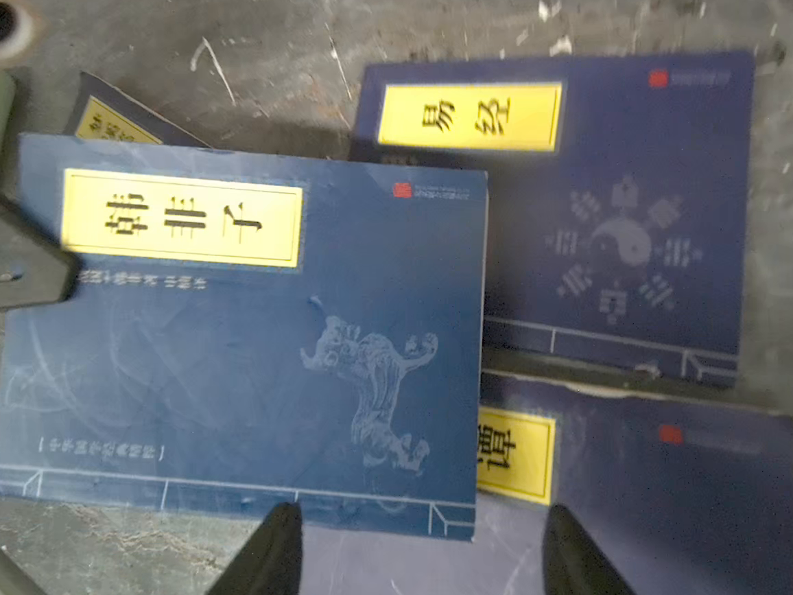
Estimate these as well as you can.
If this shot were displayed mirrored, like a selfie preview, is the navy book near (611, 144) on the left or right of the blue book near (254, 364)? left
If you nudge a selection box from the blue book near (254, 364) to the navy book near (611, 144) on this image using arrow keys, do you press left or right? right
Rotate the picture 90 degrees anticlockwise: which edge, top or bottom, is the yellow cover label near (136, 215) now closer to? bottom
To move the yellow cover label near (136, 215) toward the middle of the image, do I slide it right or left? right
